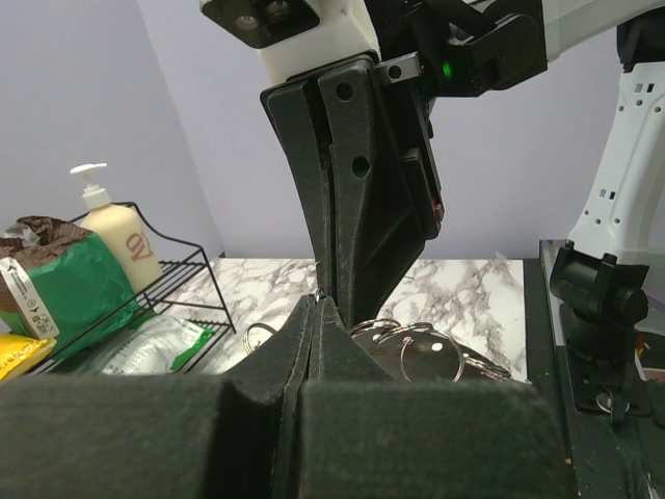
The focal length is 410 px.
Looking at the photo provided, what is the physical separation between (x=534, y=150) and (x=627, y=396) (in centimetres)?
42.5

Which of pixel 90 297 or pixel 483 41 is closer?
pixel 483 41

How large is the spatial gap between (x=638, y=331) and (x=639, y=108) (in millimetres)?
304

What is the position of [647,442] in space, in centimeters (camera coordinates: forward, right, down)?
(39.8, 30.9, 18.5)

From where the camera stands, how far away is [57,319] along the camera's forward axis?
1.482ft

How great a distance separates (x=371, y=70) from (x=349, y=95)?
1.4 centimetres

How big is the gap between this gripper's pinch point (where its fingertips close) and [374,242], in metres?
0.059

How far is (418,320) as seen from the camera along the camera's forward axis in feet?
2.113

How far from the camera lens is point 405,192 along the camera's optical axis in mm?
205

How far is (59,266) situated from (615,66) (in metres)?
0.803

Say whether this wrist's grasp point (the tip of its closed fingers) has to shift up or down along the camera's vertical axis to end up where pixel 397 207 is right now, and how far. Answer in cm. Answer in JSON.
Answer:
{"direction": "up", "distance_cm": 4.3}

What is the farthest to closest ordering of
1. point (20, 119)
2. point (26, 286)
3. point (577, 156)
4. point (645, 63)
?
1. point (577, 156)
2. point (20, 119)
3. point (26, 286)
4. point (645, 63)

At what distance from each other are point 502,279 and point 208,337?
494 millimetres

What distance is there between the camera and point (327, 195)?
0.620 feet

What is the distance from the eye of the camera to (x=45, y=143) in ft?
2.115

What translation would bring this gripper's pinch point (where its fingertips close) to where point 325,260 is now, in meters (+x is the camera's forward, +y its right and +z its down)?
(0.037, 0.002, -0.016)

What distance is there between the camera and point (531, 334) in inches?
22.37

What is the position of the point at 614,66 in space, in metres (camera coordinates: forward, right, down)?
(0.607, 0.422, -0.284)

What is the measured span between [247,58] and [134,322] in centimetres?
54.4

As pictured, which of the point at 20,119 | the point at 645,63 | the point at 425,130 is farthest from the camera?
the point at 20,119

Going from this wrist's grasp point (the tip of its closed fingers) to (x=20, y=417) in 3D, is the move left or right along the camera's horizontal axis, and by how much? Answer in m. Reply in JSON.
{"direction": "left", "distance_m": 0.018}

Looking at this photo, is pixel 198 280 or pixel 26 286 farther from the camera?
pixel 198 280

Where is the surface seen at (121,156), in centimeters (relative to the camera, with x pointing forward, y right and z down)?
(77.4, -41.0, -18.8)

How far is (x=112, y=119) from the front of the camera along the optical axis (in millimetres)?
755

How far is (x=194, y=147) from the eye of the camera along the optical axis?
36.97 inches

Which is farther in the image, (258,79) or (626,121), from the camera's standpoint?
(258,79)

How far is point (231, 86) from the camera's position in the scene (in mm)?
837
